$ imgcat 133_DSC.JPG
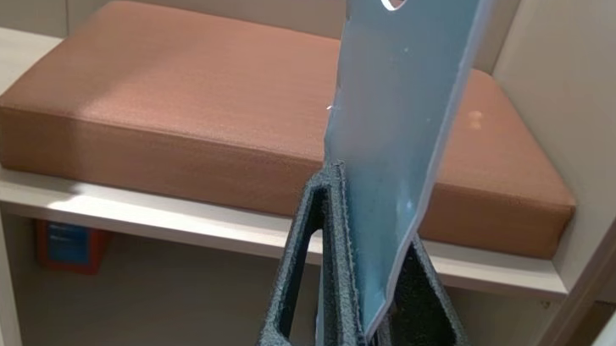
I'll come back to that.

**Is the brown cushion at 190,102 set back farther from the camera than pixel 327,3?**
No

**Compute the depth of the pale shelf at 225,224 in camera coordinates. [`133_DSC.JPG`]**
From where the picture was taken, the pale shelf at 225,224 is about 613 mm away.

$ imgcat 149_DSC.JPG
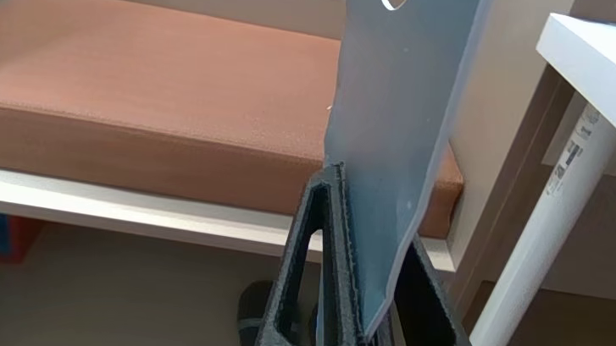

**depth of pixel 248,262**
The range from the camera to pixel 248,262 is 1048 mm.

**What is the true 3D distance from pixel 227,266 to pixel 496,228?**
The distance separating pixel 227,266 and pixel 496,228 is roughly 589 mm.

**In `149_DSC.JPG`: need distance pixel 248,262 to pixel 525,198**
The distance of pixel 248,262 from pixel 525,198 is about 612 mm.

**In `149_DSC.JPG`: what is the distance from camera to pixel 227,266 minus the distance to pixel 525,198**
The difference in camera distance, pixel 227,266 minus pixel 525,198, is 471 mm.

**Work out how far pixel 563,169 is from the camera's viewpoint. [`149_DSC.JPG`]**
The photo places pixel 563,169 at a depth of 474 mm.

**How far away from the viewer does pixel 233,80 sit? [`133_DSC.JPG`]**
The distance between the camera and pixel 233,80 comes out to 721 mm.

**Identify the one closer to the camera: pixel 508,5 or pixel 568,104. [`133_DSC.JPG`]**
Comparing pixel 508,5 with pixel 568,104, the nearer to the camera is pixel 568,104.

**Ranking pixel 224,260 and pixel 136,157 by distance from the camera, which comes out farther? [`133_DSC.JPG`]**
Of pixel 224,260 and pixel 136,157, the more distant from the viewpoint is pixel 224,260.

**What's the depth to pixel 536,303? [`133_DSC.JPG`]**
The camera is separated from pixel 536,303 by 685 mm.

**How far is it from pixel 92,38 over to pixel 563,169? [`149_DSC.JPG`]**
A string stretched from pixel 92,38 to pixel 563,169 would measure 618 mm.

